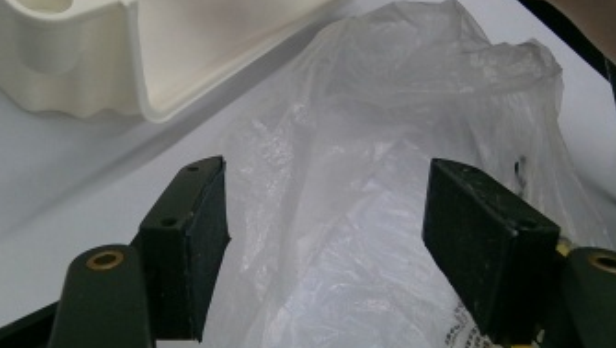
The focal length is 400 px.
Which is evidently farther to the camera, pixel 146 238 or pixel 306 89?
pixel 306 89

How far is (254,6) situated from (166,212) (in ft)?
0.793

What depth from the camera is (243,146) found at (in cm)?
22.3

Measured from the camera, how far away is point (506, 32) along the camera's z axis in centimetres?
44.5

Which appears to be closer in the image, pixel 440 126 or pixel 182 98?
pixel 182 98

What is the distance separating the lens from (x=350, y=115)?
27.2 centimetres

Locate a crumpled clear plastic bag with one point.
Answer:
[357, 155]

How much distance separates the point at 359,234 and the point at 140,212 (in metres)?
0.117

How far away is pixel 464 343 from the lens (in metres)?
0.223

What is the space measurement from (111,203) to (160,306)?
0.119 meters

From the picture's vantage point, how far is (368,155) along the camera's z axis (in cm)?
26.0

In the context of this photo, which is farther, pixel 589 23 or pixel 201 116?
pixel 589 23

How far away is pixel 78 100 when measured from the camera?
6.67 inches

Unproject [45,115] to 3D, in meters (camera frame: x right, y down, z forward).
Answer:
(-0.123, -0.027, 0.179)

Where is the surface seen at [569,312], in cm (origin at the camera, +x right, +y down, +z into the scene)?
(4.4, 2.4, 6.9)

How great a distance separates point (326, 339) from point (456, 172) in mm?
121

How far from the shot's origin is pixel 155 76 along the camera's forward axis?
0.711 ft

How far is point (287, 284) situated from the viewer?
192 mm
